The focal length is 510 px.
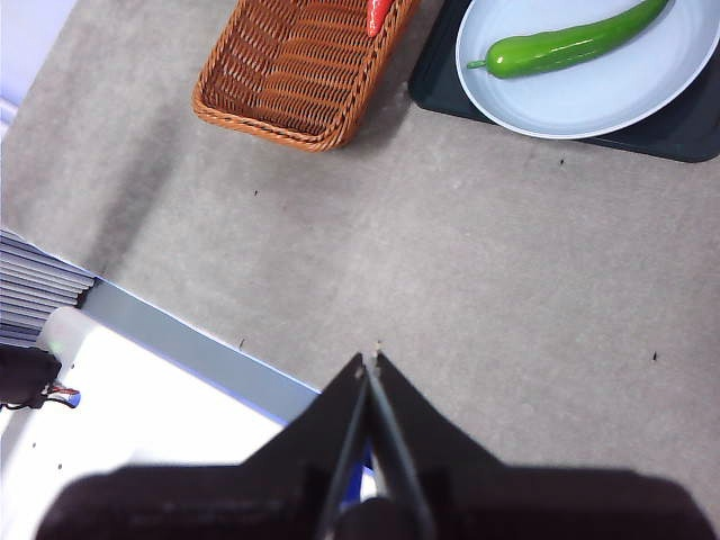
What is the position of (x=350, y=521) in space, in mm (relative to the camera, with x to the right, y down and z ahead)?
(-3, 34, 69)

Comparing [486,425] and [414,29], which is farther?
[414,29]

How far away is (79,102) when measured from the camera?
2.289 ft

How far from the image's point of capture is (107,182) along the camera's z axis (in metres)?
0.630

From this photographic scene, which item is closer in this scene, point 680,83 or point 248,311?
point 680,83

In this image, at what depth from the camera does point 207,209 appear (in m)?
0.552

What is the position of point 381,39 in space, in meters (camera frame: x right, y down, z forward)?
(0.011, -0.200, 0.444)

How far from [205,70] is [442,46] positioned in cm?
24.0

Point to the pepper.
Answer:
[568,46]

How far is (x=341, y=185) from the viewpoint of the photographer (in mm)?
493

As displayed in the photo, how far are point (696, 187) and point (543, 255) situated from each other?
11.6cm

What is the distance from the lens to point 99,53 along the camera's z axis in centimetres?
71.1

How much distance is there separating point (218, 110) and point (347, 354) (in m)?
0.268

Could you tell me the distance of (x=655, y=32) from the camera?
15.95 inches

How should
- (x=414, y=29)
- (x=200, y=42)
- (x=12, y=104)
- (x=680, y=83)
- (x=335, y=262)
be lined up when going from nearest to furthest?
(x=680, y=83)
(x=335, y=262)
(x=414, y=29)
(x=200, y=42)
(x=12, y=104)

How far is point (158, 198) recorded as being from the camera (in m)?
0.588

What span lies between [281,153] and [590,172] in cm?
29.9

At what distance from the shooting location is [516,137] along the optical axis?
0.437 m
